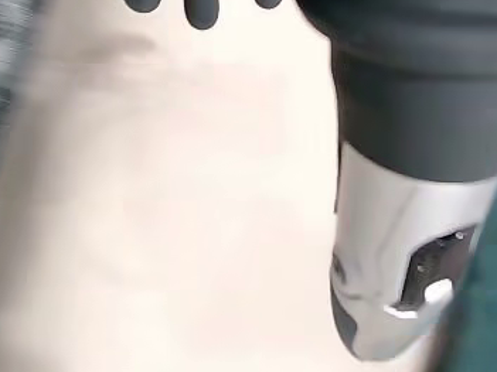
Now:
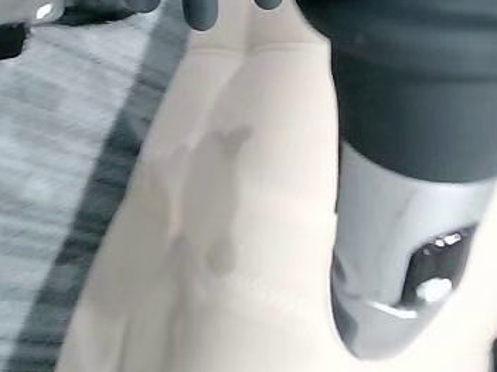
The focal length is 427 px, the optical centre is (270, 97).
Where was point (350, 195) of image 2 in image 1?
on the gripper
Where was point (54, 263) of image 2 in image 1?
out of view
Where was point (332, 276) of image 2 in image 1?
on the gripper
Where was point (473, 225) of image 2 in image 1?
on the gripper
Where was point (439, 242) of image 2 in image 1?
on the gripper
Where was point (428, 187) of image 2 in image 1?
on the gripper
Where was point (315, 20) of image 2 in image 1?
on the gripper
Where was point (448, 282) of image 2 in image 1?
on the gripper
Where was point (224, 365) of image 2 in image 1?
out of view
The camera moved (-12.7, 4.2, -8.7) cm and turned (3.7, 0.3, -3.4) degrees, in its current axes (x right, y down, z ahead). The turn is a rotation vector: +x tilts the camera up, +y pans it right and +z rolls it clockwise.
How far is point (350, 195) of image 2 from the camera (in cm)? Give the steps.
In image 1: it moves with the camera, so can't triangulate
Estimated depth ≈ 7.1 cm
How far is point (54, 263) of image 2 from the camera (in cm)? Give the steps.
In image 1: out of view, so can't triangulate
Estimated depth ≈ 54.6 cm
